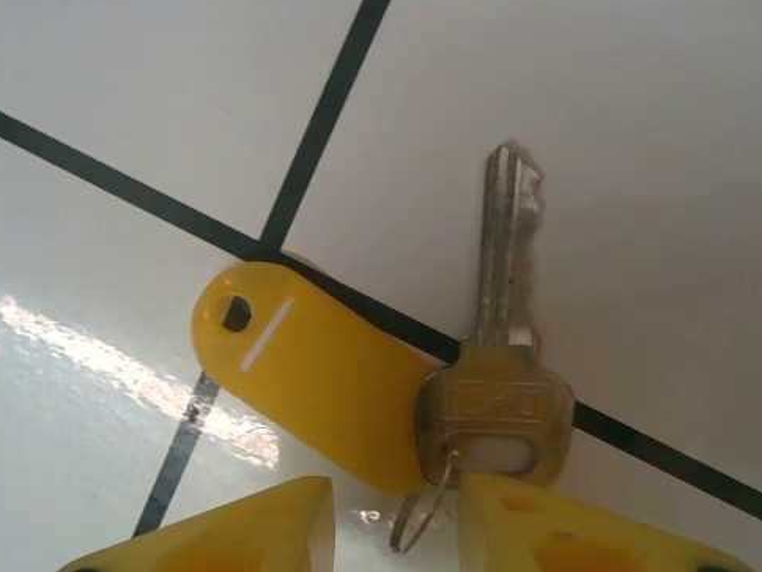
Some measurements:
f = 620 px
The side of the image the oval yellow tag must move toward to reach the keys is the right.
If the robot picked up the oval yellow tag, it would carry it to the white tiles by moving it to the right in the frame.
Toward the white tiles, the oval yellow tag must move in the image in this vertical direction: up.
In image terms, the vertical direction the white tiles must move to reach the keys is down.
